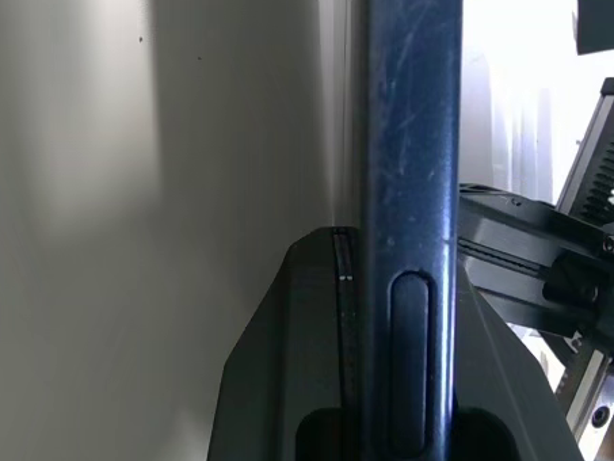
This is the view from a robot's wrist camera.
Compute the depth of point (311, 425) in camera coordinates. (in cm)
5.9 centimetres
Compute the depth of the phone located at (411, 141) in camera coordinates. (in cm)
5.5 centimetres
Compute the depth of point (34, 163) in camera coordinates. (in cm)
7.5 centimetres
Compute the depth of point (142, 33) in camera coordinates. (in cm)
8.6 centimetres
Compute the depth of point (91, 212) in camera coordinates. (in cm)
8.1 centimetres
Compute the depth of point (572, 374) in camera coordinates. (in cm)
13.4 centimetres
